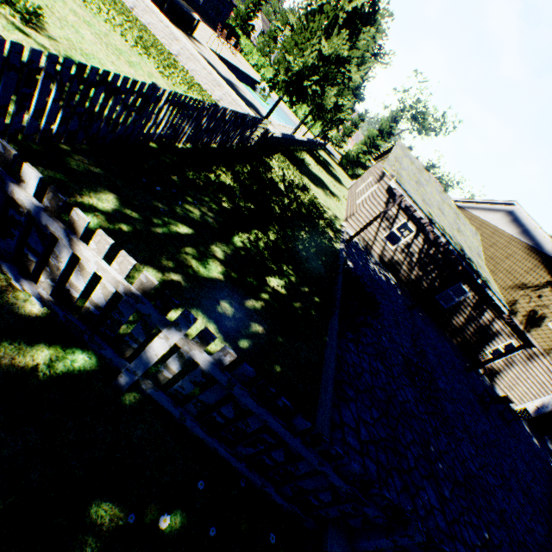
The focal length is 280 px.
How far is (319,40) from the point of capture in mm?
11492

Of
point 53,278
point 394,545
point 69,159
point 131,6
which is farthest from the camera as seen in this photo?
point 131,6

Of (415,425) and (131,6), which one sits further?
(131,6)

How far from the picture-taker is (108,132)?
4766mm

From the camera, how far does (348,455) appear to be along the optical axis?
4469 millimetres

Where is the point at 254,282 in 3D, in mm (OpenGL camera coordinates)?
(-433, -133, -5656)

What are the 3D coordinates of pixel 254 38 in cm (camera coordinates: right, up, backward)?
(-503, 5432, -6309)

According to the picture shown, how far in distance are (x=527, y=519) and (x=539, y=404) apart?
1393 centimetres

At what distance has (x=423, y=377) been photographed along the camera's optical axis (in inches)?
367

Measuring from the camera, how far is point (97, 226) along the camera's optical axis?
377 cm

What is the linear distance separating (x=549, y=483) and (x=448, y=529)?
12844 mm

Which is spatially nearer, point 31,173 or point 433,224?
point 31,173

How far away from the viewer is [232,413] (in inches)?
102

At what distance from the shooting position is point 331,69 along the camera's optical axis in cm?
1262

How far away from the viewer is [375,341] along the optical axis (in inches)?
328

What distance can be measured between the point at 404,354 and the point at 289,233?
5676 mm

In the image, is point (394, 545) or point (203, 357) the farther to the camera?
point (394, 545)

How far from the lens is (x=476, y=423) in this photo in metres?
10.3

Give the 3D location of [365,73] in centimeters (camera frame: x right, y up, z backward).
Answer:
(626, 1419, -1936)

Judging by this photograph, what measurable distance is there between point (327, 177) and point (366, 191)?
5.87 m

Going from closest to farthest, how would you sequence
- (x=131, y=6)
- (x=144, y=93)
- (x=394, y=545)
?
(x=394, y=545) < (x=144, y=93) < (x=131, y=6)

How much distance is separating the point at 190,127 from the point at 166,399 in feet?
20.9

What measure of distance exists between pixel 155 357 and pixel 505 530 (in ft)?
31.6
